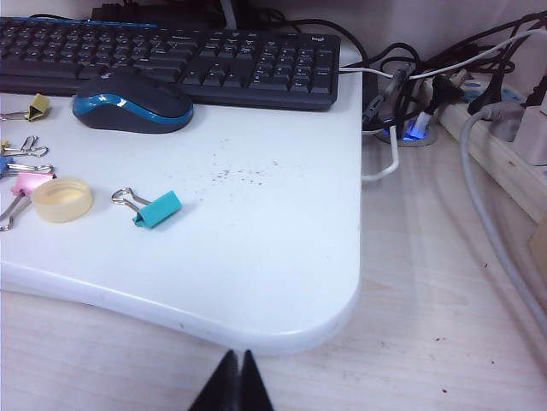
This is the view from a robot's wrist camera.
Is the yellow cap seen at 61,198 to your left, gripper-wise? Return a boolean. true
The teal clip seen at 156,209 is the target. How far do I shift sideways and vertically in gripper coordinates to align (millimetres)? It's 66 millimetres left and 41 millimetres down in the gripper's frame.
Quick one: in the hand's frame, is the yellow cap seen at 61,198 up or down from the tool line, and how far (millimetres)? It's 44 millimetres down in the gripper's frame.
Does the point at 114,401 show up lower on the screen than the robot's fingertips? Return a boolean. True.
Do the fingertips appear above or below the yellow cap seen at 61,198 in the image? In the image, the fingertips are below the yellow cap seen at 61,198.
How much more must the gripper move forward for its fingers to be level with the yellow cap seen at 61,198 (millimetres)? That'd be 148 millimetres.
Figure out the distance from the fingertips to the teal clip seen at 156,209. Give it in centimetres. I estimate 15.3 centimetres.
